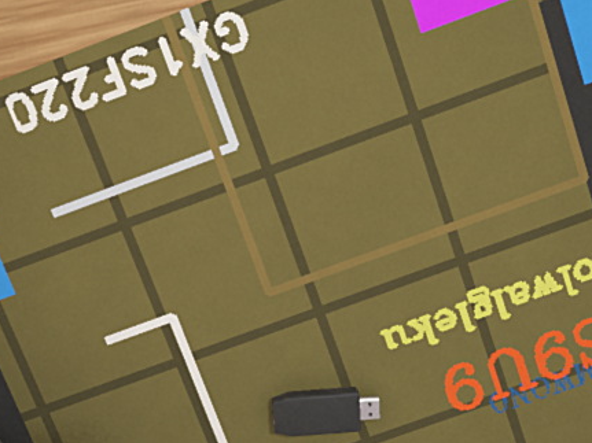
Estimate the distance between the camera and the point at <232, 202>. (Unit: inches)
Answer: 8.7
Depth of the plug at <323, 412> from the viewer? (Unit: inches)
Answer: 9.0
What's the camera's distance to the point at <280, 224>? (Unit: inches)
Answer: 8.8
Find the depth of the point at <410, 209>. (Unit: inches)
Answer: 8.9
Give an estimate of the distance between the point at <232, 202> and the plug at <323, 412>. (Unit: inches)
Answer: 3.1
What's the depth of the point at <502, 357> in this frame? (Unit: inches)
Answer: 9.3
